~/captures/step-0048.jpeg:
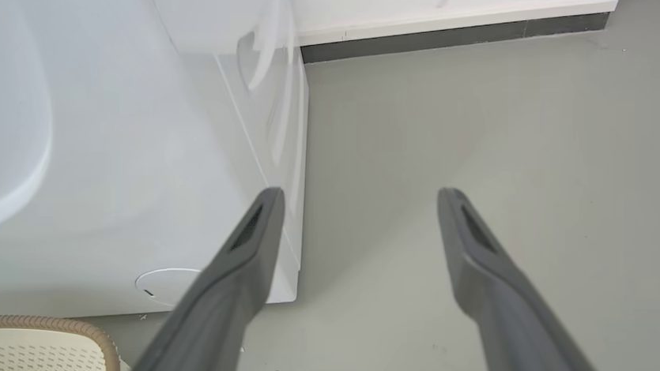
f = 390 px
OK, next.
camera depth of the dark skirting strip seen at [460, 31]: 83 cm
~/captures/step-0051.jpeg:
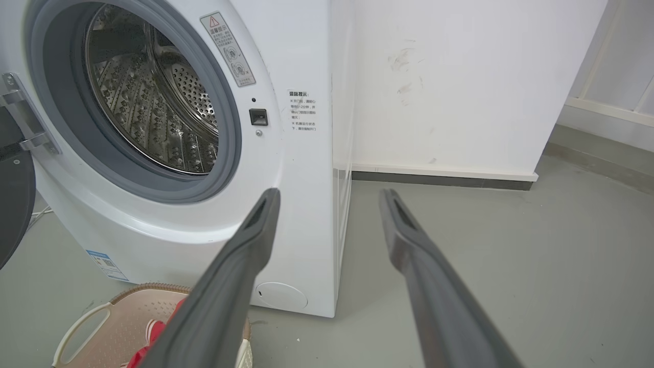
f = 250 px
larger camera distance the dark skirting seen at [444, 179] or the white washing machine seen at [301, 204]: The dark skirting
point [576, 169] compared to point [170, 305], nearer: Point [170, 305]
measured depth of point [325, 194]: 36 cm
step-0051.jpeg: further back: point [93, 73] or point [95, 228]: Point [95, 228]
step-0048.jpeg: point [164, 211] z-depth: 34 cm
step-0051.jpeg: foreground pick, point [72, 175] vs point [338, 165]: Point [338, 165]
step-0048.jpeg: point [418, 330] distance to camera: 48 cm
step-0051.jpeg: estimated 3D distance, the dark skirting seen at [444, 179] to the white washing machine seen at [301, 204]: 77 cm
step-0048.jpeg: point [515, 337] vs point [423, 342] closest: Point [515, 337]
